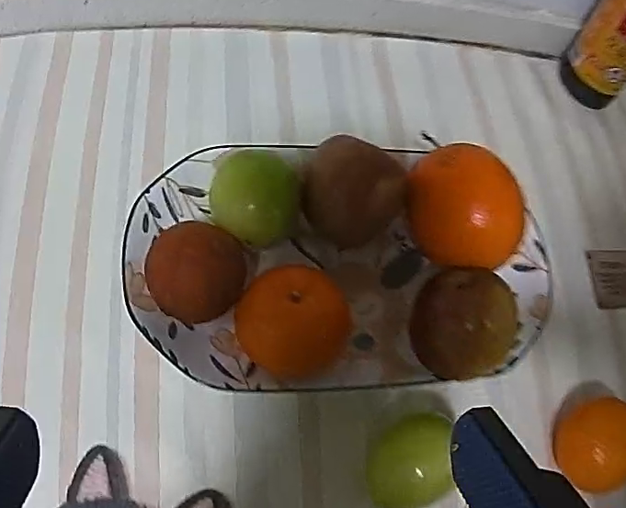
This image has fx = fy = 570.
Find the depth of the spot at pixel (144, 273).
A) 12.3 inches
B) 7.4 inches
A
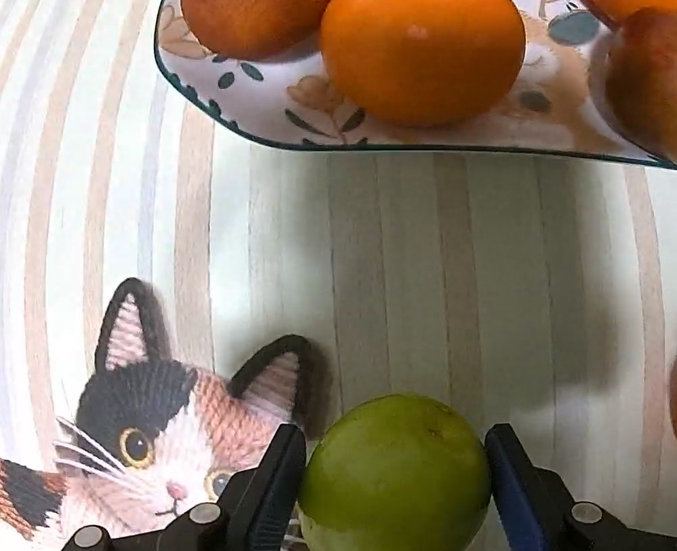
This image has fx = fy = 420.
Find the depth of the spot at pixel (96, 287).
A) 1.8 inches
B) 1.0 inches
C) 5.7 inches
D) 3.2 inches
C
